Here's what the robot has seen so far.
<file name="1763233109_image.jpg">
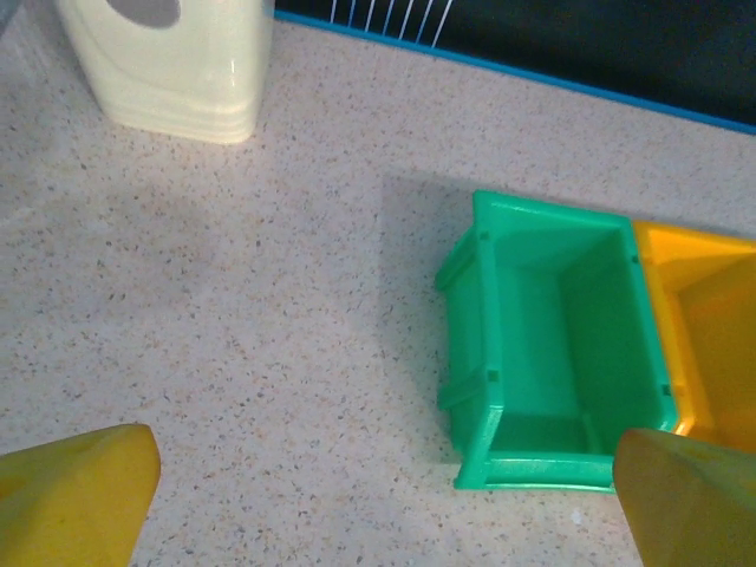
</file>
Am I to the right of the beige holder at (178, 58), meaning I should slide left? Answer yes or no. Yes
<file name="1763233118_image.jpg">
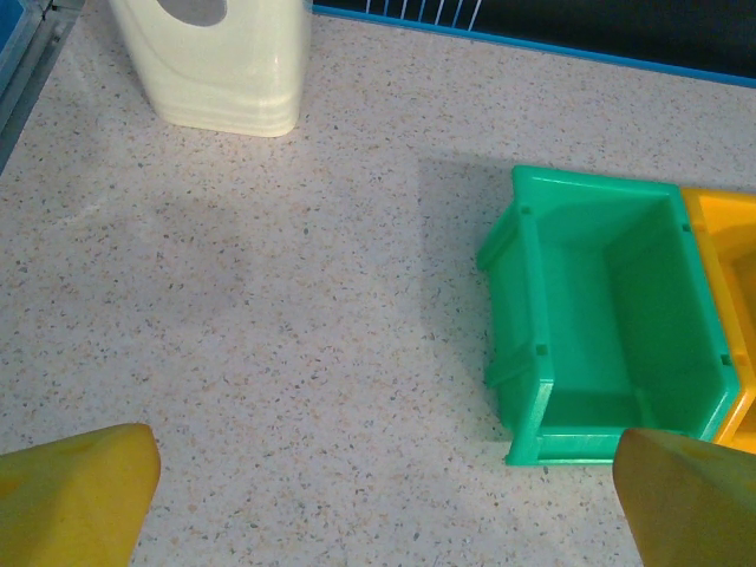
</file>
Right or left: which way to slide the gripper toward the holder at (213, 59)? left
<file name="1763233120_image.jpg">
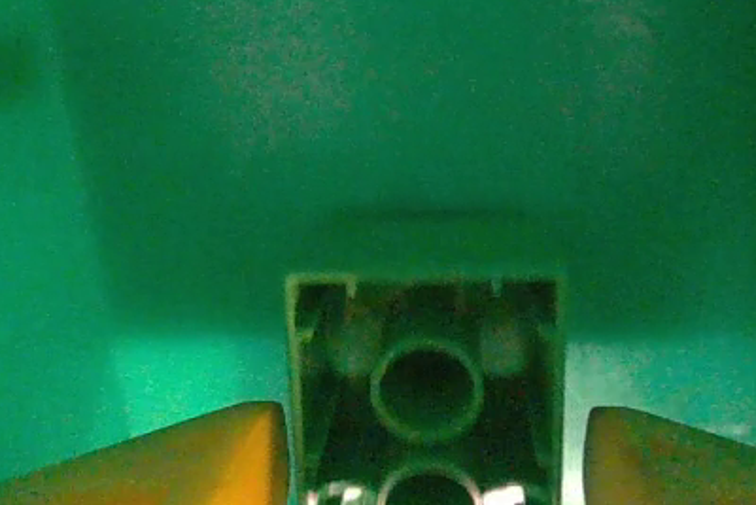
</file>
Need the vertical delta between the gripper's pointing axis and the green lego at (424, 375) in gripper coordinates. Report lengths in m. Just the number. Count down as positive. -0.011
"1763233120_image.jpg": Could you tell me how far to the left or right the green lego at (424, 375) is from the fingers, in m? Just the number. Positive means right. -0.001
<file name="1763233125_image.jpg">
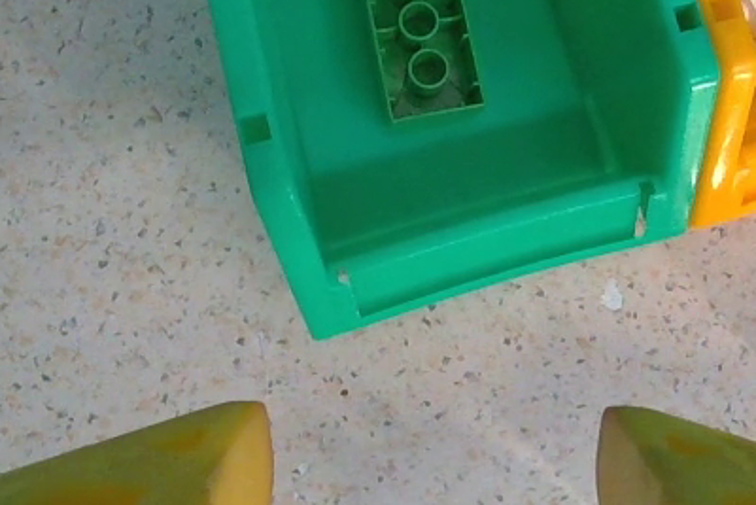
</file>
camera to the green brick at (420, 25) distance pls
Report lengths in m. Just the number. 0.245
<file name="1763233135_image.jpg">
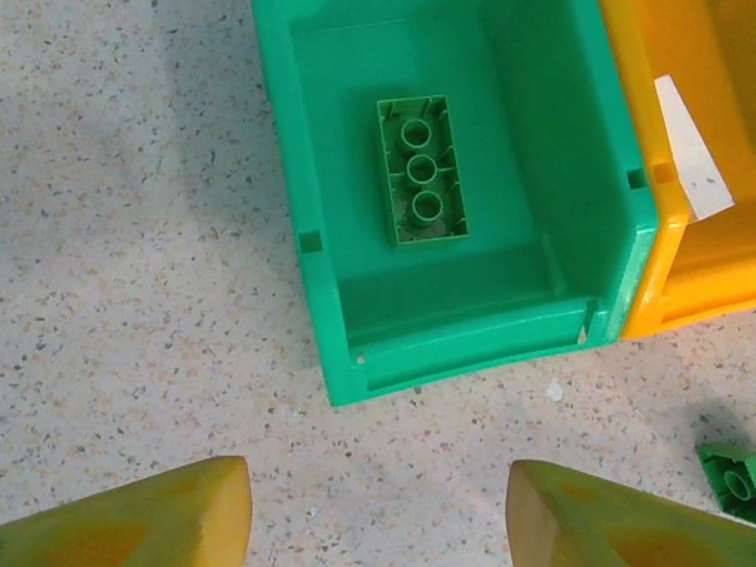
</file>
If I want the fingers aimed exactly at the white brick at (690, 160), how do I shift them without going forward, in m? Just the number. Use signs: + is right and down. (+0.132, -0.006)
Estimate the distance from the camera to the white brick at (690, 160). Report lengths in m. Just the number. 0.245
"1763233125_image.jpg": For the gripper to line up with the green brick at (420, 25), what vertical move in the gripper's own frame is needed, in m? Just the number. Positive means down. -0.006
